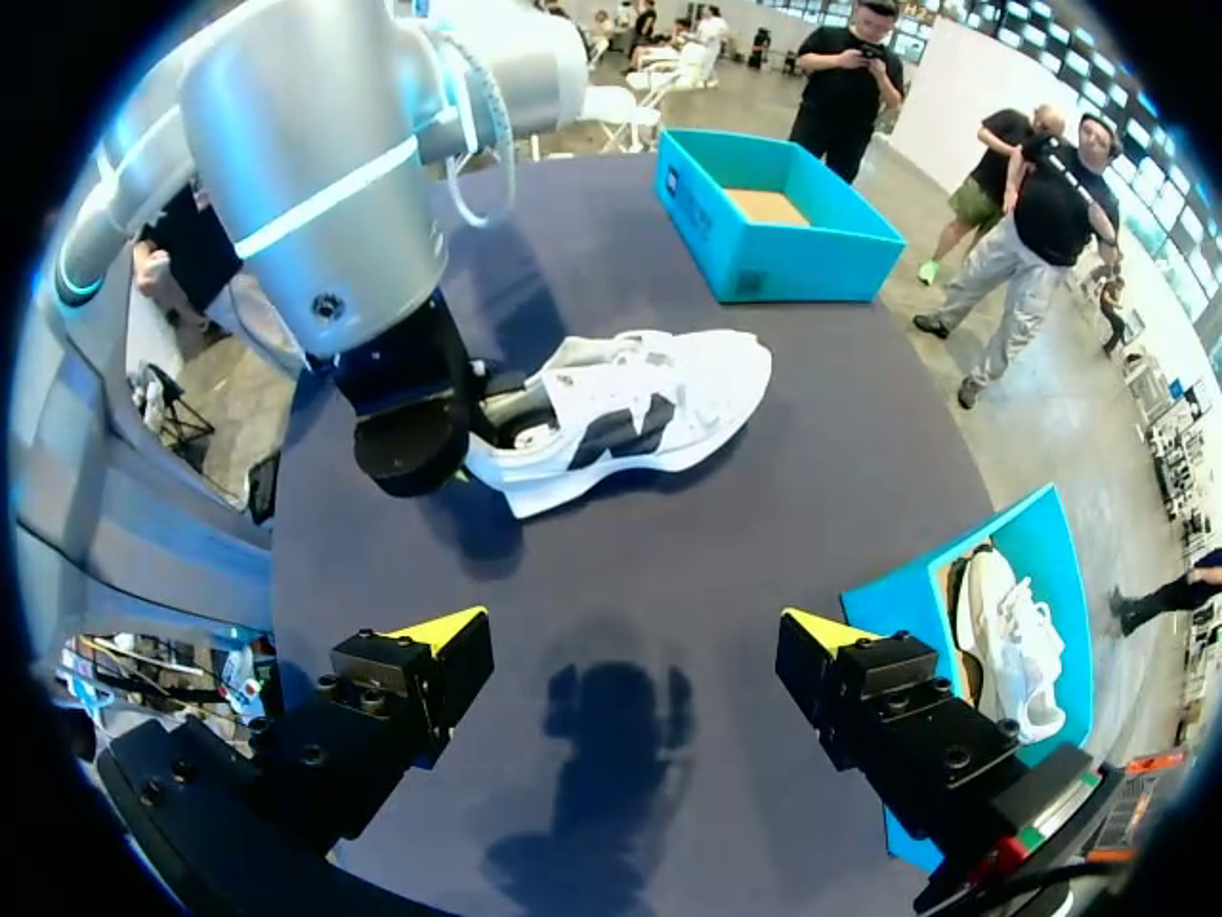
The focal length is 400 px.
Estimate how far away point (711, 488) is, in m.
0.413
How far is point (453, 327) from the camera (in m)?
0.225
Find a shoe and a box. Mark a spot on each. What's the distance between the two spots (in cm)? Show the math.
Shoe: at (638, 400), depth ≈ 30.9 cm
Box: at (799, 239), depth ≈ 42.7 cm
Offset across the image ≈ 31.9 cm
Depth offset = 42.7 − 30.9 = 11.8 cm
Distance = √(offset across the image² + depth offset²) = √(31.9² + 11.8²) = 34.0 cm
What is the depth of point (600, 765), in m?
0.294
